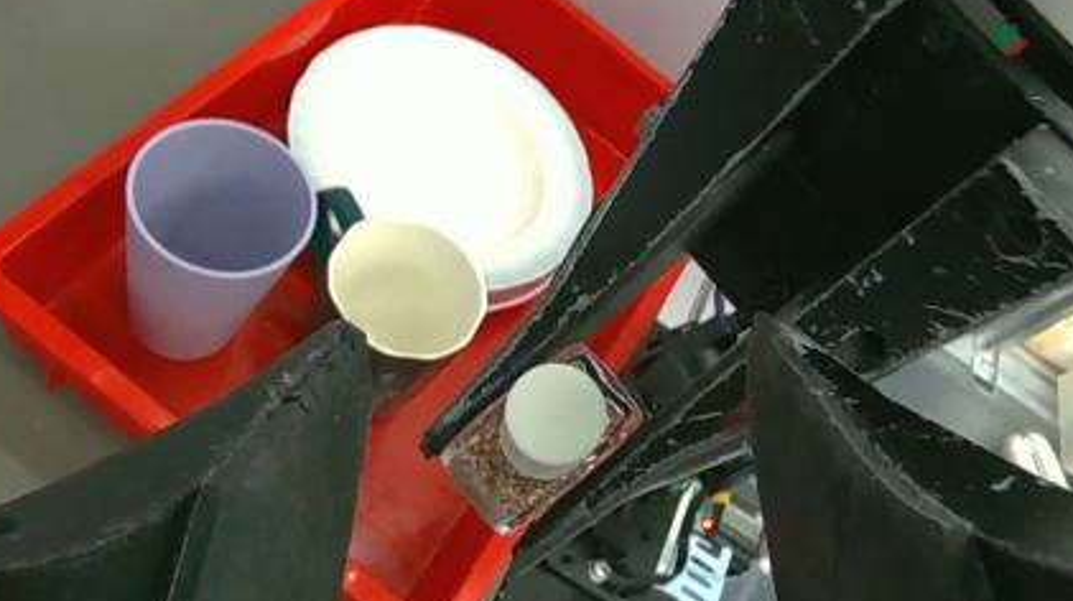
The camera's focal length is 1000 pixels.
Input: From where this photo was taken, how far away is the cream cup at pixel (401, 291) (mm)?
Output: 514 millimeters
Input: Can you estimate how wide the lilac cup at pixel (220, 227) actually is (mm)?
Output: 83 millimeters
Input: Is the white plate or the lilac cup at pixel (220, 227) the nearer one?
Output: the lilac cup
Input: How far is the red tray from where the picture was taken (mm)?
Output: 540 millimeters
